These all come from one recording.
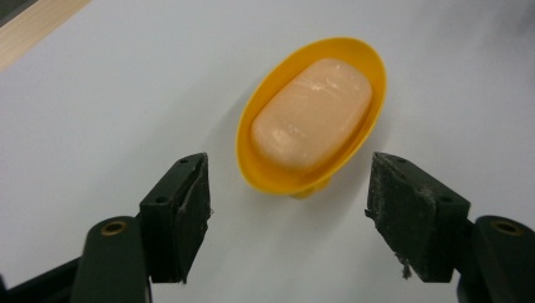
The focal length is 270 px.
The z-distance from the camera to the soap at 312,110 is 19.7 centimeters.
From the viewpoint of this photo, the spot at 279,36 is 28.0 centimeters away.
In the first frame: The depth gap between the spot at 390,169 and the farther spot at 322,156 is 10.1 centimeters.
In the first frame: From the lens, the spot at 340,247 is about 19.6 centimeters away.
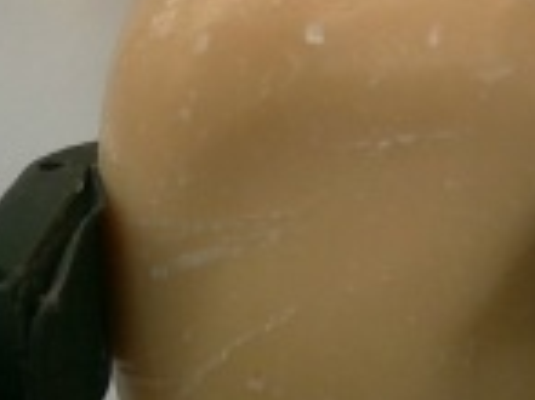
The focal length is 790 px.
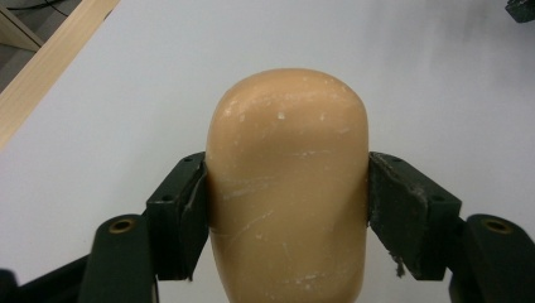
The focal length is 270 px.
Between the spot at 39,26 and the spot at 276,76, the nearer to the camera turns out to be the spot at 276,76.
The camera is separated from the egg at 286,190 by 8.2 centimeters.
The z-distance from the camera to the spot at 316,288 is 8.7 centimeters.
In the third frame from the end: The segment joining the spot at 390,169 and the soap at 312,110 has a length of 11.6 centimeters.
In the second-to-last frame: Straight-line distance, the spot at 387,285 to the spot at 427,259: 0.5 centimeters.
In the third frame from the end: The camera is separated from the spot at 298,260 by 19.3 centimeters.
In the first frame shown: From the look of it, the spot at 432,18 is 28.5 centimeters from the camera.
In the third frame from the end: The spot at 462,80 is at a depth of 25.2 centimeters.
